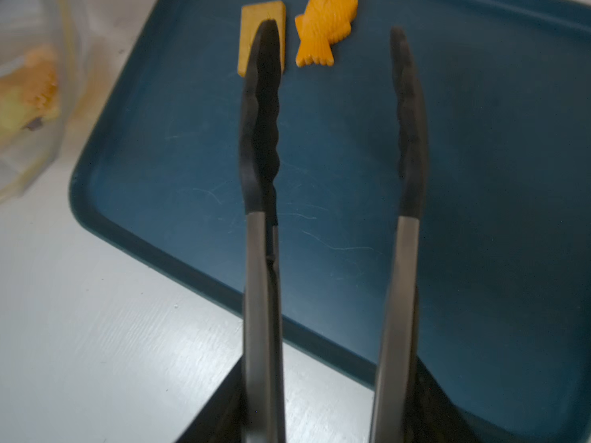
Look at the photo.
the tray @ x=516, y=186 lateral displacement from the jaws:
0.124 metres right
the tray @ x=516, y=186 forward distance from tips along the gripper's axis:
0.103 metres
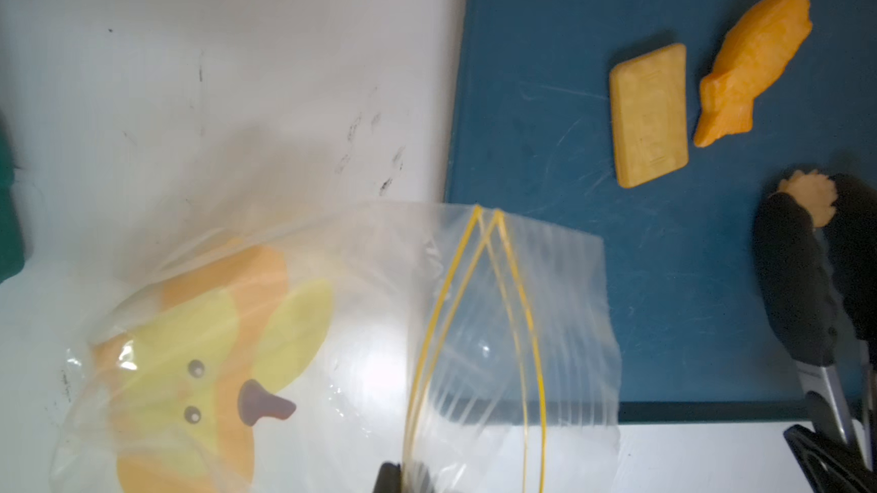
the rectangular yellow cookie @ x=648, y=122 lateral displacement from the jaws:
0.122 metres right
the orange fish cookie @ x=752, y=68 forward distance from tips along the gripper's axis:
0.127 metres
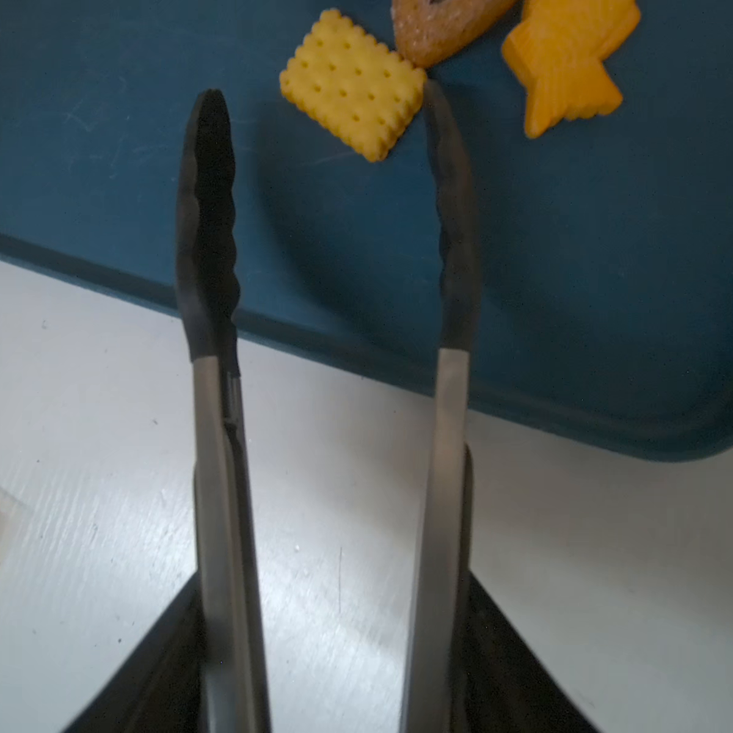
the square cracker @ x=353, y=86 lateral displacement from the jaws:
0.009 metres right
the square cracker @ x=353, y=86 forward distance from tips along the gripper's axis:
0.108 metres
